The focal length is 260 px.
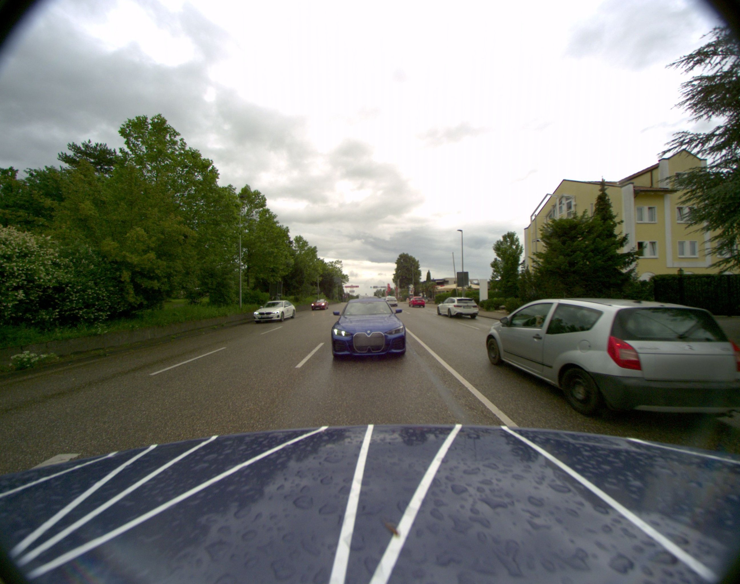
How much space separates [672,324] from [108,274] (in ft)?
44.6

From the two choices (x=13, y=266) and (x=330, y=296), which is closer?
(x=13, y=266)

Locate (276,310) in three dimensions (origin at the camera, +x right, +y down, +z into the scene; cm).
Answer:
(-640, 104, 1757)

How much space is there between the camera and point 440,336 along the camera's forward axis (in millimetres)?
10243

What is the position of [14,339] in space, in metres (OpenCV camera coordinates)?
(-9.14, 1.14, 6.66)

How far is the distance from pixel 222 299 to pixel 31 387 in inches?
458

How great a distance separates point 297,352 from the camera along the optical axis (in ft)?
26.0

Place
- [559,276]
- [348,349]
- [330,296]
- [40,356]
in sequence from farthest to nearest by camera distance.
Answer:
[330,296], [559,276], [40,356], [348,349]

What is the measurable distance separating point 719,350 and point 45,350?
12.6 metres

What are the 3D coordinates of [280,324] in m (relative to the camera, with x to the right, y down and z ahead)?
(-5.93, 1.96, 16.94)

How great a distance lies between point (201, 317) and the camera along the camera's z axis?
13.7 meters

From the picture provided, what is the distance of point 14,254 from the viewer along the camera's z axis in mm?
7083

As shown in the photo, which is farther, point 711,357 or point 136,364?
point 136,364

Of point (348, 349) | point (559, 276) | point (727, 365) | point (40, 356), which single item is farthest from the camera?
point (559, 276)

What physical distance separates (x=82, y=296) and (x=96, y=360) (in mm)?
2139

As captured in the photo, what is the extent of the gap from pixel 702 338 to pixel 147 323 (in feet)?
48.5

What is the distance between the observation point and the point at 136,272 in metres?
9.27

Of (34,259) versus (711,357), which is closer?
(711,357)

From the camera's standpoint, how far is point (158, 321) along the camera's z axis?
36.6ft

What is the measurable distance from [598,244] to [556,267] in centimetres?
212

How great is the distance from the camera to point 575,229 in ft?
46.8

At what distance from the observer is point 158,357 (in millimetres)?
8120

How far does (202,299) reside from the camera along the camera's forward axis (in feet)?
55.5
